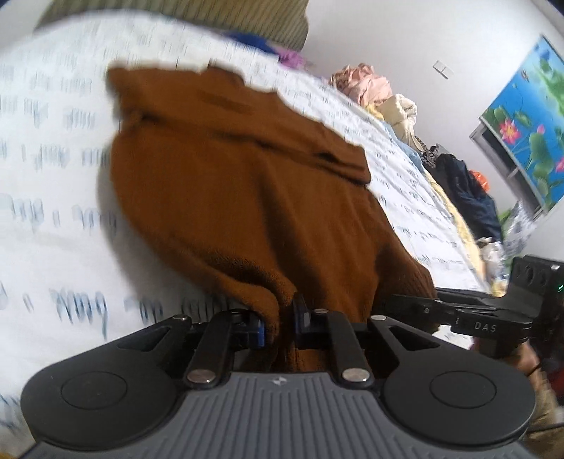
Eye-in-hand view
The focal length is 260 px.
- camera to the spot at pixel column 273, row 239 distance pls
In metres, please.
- 0.211 m
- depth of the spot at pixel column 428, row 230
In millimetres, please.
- 471 mm
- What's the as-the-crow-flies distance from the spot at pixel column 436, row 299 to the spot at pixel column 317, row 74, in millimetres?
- 1706 mm
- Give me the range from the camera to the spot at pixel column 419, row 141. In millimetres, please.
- 1050 mm
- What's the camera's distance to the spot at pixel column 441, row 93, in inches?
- 66.4 in
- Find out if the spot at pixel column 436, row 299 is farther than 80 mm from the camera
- yep
